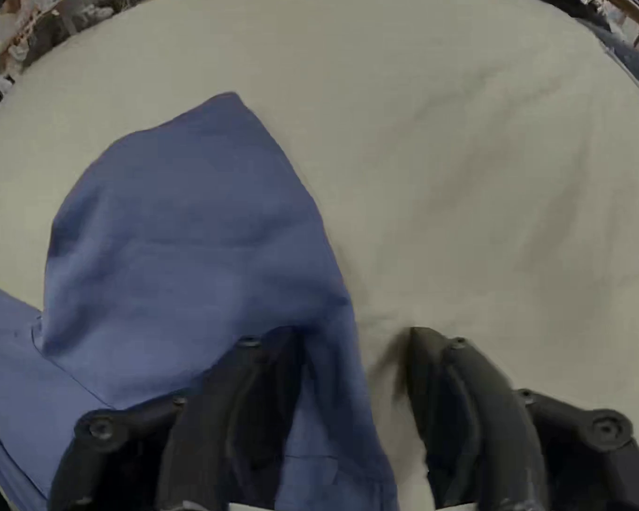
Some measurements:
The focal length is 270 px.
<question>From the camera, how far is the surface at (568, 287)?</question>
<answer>10.3 centimetres.</answer>
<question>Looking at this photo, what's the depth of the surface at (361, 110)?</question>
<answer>15.3 centimetres.</answer>
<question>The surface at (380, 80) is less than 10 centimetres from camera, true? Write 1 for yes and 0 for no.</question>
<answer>0</answer>
